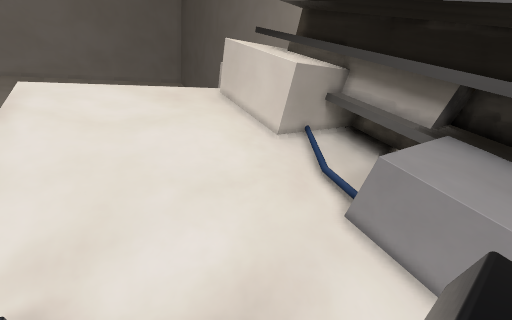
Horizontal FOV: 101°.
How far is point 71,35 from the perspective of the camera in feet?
9.916

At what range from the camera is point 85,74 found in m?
3.334

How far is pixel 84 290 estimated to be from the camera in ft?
0.966

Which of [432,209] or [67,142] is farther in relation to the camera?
[67,142]

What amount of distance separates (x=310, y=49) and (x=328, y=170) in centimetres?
71.5

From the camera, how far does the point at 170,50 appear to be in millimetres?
3795

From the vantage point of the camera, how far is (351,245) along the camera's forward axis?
0.455m

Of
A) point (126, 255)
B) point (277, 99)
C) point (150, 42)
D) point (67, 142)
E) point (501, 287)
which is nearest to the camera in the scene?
point (501, 287)

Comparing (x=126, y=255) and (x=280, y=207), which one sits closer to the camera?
(x=126, y=255)

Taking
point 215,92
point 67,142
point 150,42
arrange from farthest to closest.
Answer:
point 150,42
point 215,92
point 67,142

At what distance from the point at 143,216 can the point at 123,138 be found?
32.9 cm

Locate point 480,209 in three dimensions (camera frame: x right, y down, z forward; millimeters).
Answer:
(356, 78, 334)

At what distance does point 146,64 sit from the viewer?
146.02 inches

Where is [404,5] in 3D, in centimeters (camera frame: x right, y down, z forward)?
(49.9, -51.9, 70.8)

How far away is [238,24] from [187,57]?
174.6 cm

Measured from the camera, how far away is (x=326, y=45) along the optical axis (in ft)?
2.859

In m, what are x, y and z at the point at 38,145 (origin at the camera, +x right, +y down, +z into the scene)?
(-0.547, -0.036, 0.531)

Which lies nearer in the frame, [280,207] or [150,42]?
[280,207]

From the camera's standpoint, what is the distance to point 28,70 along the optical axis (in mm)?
2976

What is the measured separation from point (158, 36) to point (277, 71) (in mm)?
3721

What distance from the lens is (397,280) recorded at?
0.405 m

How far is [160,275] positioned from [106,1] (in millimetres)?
4165

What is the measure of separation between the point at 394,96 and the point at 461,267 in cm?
62.5
